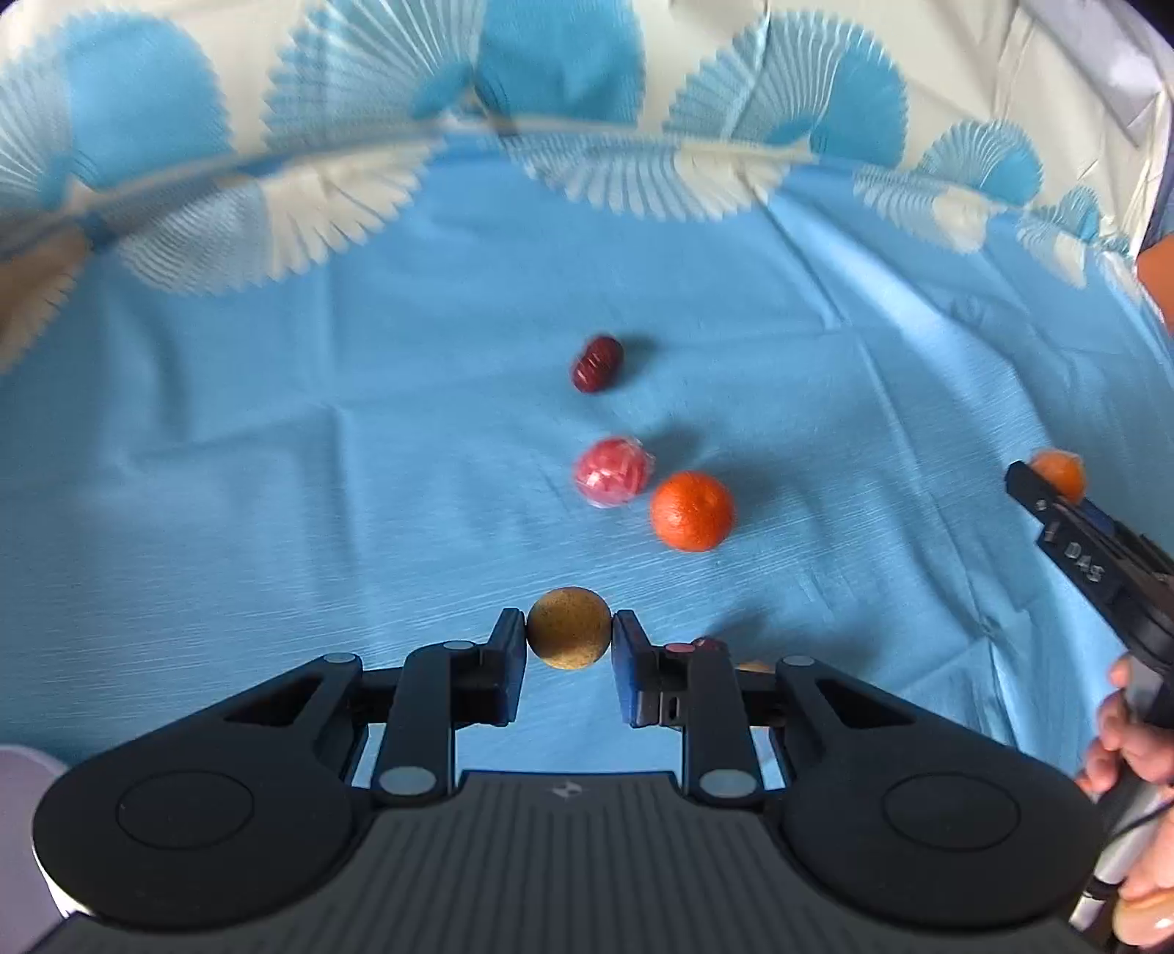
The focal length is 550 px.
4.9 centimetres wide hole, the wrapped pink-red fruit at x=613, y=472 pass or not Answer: yes
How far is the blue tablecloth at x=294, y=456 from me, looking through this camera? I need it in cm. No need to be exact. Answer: approximately 24 centimetres
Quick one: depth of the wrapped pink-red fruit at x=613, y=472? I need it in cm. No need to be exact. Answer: approximately 24 centimetres
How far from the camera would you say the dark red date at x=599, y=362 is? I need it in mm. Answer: approximately 266 millimetres
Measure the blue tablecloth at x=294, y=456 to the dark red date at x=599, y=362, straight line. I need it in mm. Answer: approximately 157 millimetres
